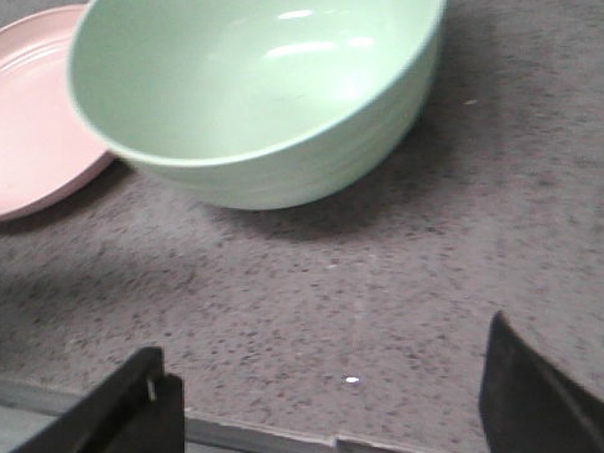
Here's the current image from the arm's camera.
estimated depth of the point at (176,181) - 27.5 centimeters
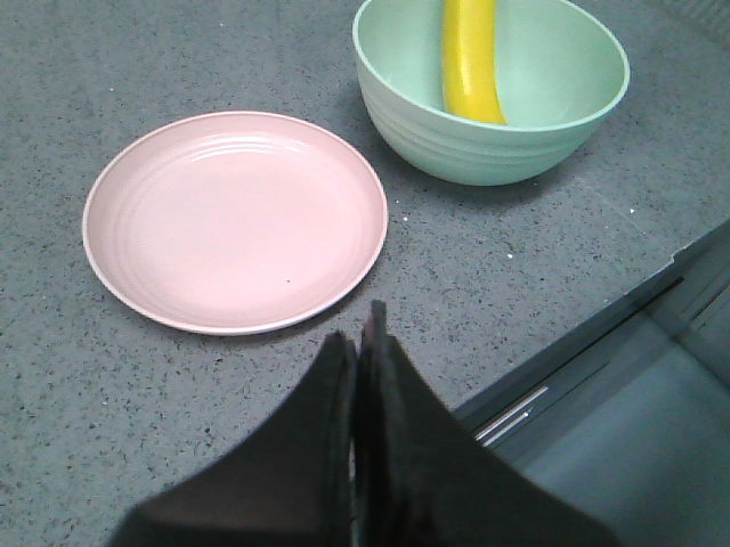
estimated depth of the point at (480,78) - 43.3 centimeters
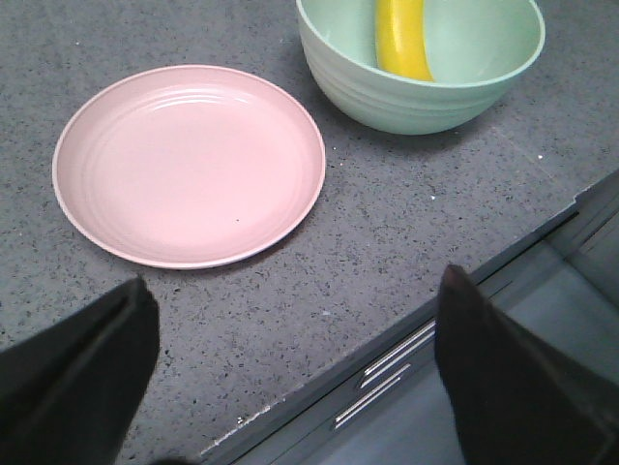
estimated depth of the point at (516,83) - 48.1 centimeters
